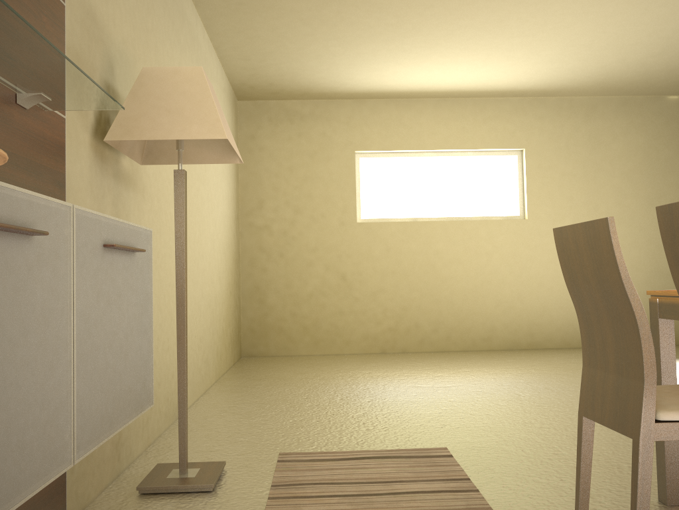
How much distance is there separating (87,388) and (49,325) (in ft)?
0.81

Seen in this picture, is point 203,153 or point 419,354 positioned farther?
point 419,354

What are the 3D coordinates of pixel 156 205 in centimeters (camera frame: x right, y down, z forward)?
(-104, -28, 334)

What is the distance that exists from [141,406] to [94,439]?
37 centimetres

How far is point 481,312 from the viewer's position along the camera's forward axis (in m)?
6.89

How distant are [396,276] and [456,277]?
0.70 metres

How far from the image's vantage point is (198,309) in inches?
175

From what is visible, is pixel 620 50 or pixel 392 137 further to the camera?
pixel 392 137

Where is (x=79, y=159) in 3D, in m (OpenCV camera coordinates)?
(-1.01, -0.37, 2.28)

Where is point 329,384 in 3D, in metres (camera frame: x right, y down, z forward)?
(-0.08, 1.07, 4.90)

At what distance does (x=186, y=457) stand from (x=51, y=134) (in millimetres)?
1446

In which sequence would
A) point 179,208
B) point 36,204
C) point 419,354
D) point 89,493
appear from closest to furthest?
point 36,204
point 89,493
point 179,208
point 419,354

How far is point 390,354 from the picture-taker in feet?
22.2

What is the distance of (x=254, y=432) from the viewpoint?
11.0 ft

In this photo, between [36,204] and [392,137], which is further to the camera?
[392,137]

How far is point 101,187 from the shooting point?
8.24 ft

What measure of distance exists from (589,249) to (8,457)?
5.18 ft

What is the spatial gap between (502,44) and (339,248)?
2800 millimetres

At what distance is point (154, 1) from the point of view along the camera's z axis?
3394mm

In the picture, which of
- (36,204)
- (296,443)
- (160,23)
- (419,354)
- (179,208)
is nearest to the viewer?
(36,204)

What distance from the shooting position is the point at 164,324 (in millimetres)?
3459

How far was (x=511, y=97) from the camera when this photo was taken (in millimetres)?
7024

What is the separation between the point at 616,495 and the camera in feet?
7.49
